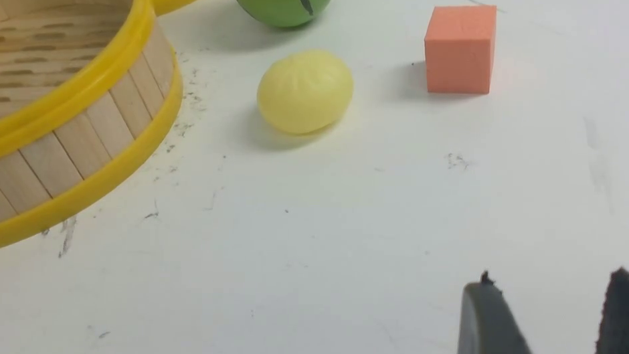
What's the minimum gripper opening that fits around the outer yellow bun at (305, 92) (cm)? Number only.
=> 5.2
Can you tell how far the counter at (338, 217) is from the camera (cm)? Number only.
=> 28.5
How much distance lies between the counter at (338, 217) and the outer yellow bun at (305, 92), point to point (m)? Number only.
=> 0.069
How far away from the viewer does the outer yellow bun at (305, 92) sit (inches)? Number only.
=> 12.2
